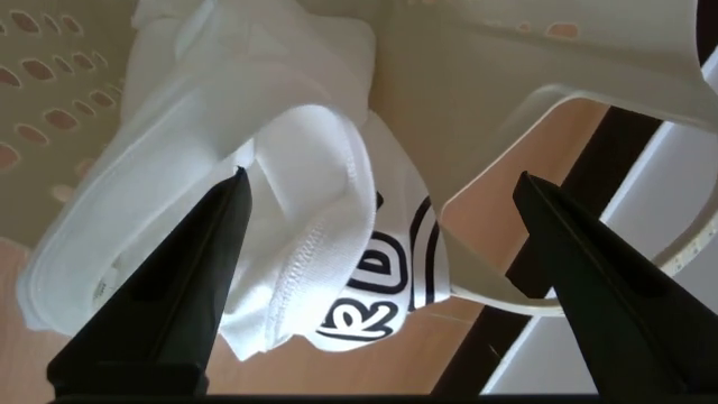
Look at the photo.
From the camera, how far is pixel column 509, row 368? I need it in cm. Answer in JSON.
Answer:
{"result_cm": 65.8}
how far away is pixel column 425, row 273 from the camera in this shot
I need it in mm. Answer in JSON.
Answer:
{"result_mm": 174}
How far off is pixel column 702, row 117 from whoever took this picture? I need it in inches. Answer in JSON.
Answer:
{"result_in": 6.7}
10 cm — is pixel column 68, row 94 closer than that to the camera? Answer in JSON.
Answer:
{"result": false}
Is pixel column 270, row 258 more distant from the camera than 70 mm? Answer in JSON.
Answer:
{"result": true}
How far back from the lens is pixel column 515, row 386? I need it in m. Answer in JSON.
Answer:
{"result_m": 0.632}
